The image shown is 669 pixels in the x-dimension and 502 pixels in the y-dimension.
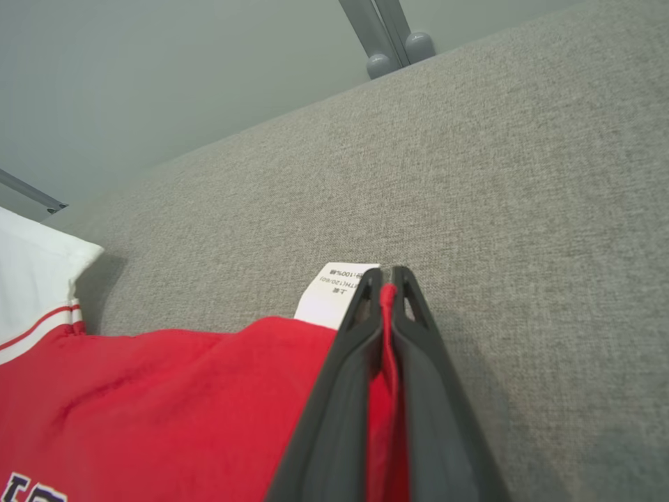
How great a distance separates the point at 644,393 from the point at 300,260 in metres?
0.134

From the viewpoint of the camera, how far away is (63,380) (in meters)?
0.195

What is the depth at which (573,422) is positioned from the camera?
84 millimetres

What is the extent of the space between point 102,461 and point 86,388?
1.78 inches

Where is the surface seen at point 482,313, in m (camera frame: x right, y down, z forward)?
(0.050, 0.021, 0.110)

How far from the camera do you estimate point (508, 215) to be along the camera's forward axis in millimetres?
123

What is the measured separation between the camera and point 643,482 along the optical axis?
7.1 cm

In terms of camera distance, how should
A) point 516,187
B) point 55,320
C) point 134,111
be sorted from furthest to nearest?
point 134,111, point 55,320, point 516,187

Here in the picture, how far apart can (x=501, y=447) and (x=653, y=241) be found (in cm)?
7.8

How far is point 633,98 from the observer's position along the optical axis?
4.72 inches

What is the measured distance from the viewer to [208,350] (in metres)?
0.152

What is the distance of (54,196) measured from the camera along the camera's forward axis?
849mm

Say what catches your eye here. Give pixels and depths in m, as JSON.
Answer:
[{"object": "label", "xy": [336, 293], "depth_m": 0.136}]

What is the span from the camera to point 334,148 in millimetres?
202

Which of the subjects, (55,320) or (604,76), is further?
(55,320)

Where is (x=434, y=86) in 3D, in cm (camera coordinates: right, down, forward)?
(5.8, -9.4, 19.0)

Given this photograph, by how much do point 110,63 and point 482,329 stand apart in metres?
0.641

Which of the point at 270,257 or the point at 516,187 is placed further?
the point at 270,257
